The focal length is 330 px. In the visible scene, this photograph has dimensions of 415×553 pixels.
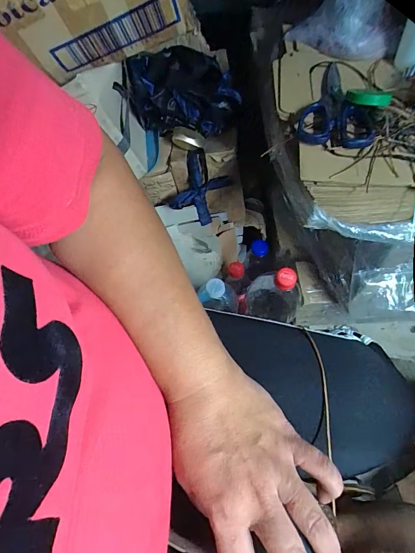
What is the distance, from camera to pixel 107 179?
245 mm

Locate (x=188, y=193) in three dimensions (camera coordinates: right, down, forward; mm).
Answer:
(-31, -136, 538)

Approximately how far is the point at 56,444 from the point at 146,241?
143mm

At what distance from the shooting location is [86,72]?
0.418 m

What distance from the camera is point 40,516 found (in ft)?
0.409

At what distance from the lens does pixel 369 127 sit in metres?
0.375

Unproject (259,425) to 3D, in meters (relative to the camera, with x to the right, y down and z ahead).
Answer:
(0.037, 0.104, 0.230)

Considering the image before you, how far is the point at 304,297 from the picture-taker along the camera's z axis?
557 millimetres

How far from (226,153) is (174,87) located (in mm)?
121

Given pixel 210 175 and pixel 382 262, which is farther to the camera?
pixel 210 175

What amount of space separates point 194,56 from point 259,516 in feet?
1.721

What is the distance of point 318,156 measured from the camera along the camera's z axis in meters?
0.369

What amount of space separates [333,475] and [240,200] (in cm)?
46.2

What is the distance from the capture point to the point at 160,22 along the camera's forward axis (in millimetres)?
397

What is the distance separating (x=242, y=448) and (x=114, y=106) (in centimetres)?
46.2

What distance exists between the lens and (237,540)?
0.653ft

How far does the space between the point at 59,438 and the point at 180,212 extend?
46.4cm

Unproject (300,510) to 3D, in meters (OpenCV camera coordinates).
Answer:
(0.056, 0.141, 0.198)

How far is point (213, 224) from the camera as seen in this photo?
0.612 m

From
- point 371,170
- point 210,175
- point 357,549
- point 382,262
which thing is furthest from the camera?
point 210,175

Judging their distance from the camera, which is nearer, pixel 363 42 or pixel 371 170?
pixel 371 170

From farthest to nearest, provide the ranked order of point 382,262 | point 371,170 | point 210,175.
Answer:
point 210,175 > point 382,262 > point 371,170

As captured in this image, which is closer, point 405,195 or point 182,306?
point 182,306
